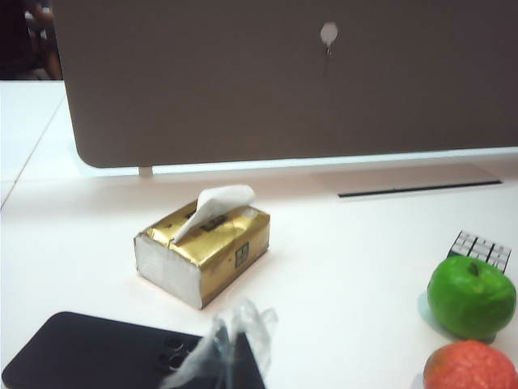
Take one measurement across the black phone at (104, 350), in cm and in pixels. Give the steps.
Physical span ≈ 14.6 cm
Edge pixels: (21, 350), (191, 350)
Apparent span = 191 - 21 = 170 px
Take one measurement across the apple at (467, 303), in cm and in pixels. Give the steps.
Physical span ≈ 8.0 cm
Edge pixels: (449, 330), (492, 266)
Apparent span = sqrt((492 - 449)^2 + (330 - 266)^2) = 77 px
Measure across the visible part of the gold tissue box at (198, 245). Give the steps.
Physical span ≈ 13.4 cm
Edge pixels: (156, 284), (242, 206)
Apparent span = sqrt((242 - 156)^2 + (284 - 206)^2) = 116 px
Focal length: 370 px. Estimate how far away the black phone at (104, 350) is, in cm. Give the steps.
Distance = focal length * physical span / apparent span = 370 * 14.6 / 170 = 31.8 cm
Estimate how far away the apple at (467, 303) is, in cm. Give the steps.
Distance = focal length * physical span / apparent span = 370 * 8.0 / 77 = 38.4 cm
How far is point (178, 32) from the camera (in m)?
0.543
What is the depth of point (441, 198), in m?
0.664
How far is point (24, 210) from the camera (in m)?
0.527
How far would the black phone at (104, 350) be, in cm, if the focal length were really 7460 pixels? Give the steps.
Distance = focal length * physical span / apparent span = 7460 * 14.6 / 170 = 640.7 cm
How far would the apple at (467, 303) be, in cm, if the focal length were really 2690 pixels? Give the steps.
Distance = focal length * physical span / apparent span = 2690 * 8.0 / 77 = 279.5 cm
